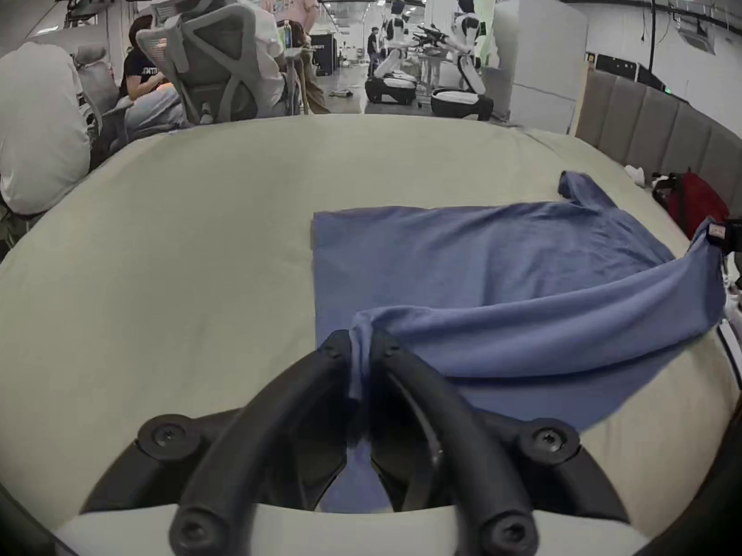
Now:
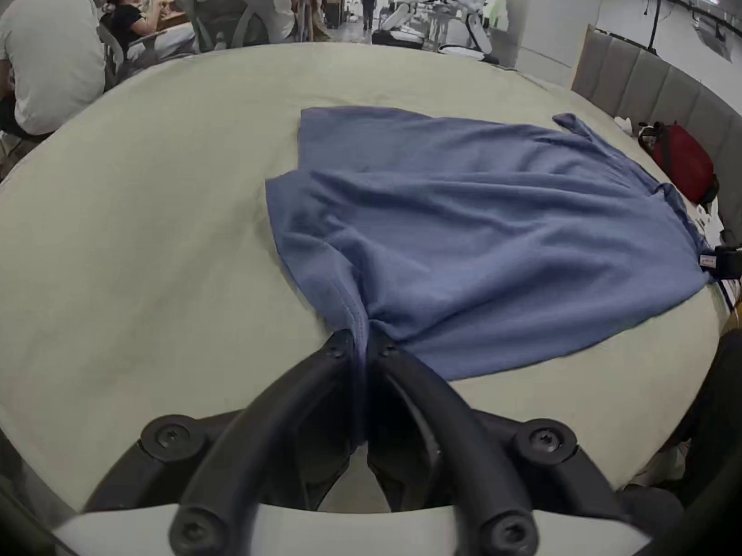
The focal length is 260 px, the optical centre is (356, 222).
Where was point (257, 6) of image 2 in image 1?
[242, 73]
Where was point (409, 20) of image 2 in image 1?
[400, 64]
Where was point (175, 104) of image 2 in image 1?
[144, 242]
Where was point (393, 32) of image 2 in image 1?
[386, 79]
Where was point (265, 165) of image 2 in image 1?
hidden
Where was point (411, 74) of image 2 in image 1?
[415, 176]
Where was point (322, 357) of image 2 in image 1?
on the gripper
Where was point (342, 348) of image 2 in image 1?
on the gripper
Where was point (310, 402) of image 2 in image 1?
on the gripper
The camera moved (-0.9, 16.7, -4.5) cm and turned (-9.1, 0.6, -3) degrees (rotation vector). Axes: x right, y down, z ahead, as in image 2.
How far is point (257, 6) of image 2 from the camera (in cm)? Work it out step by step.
In image 1: (242, 73)
Lens distortion: too large to triangulate
Estimated depth: about 77.0 cm
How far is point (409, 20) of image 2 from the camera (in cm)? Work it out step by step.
In image 1: (400, 64)
Lens distortion: too large to triangulate
Estimated depth: about 309.5 cm
